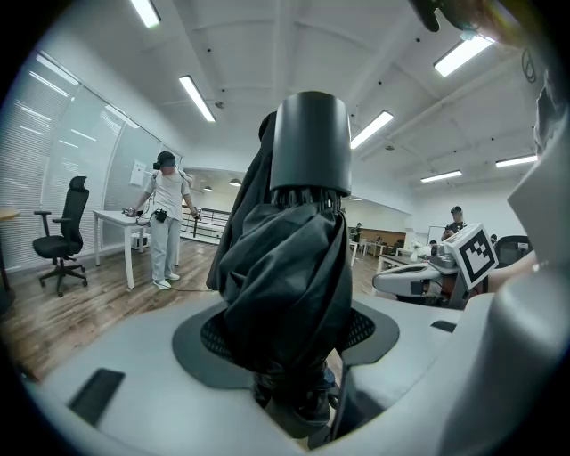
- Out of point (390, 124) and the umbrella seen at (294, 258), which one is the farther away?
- The farther one is point (390, 124).
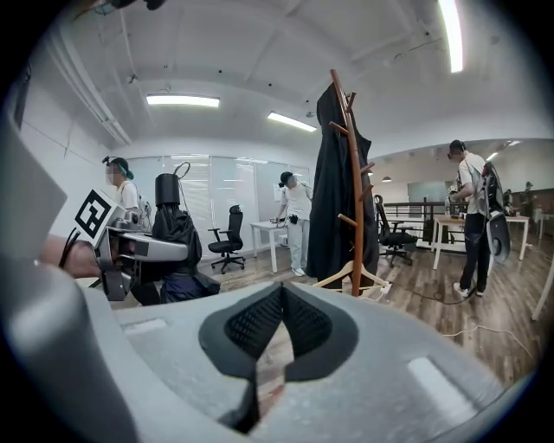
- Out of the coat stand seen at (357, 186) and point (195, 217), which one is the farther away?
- The farther one is point (195, 217).
